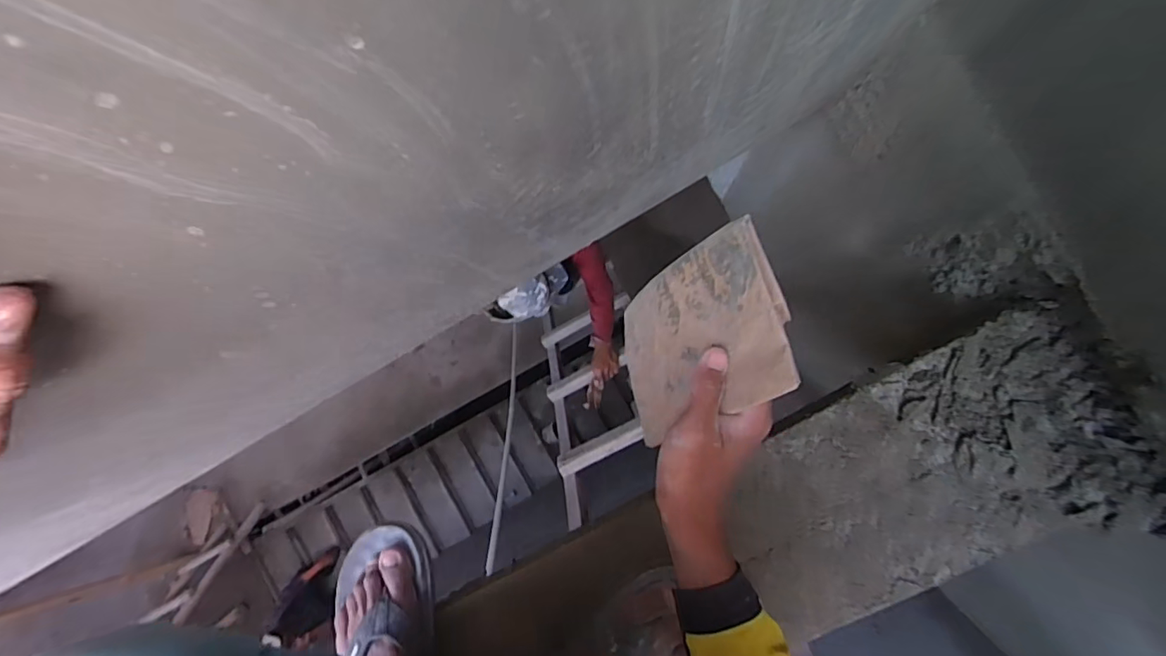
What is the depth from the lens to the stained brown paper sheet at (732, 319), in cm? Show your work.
Edge pixels: (627, 365), (787, 302)
Actual size across the view ≈ 12.1 cm
Size in pixels = √((787 − 627)² + (365 − 302)²) = 172 px
Focal length ≈ 530 px
Distance from the camera = focal length × actual size / size in pixels = 530 × 12.1 / 172 = 37.3 cm
